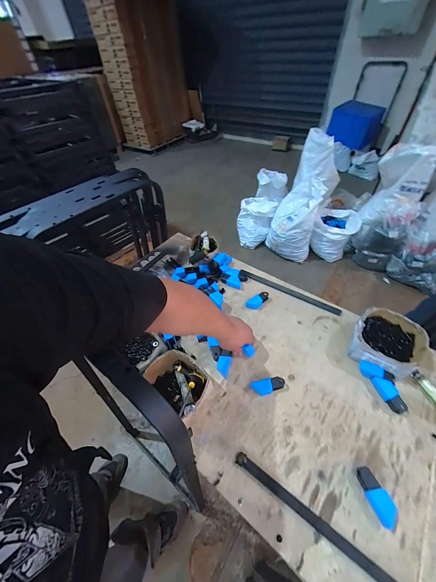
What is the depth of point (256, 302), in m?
0.758
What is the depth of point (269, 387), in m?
0.575
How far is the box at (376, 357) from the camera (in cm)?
63.2
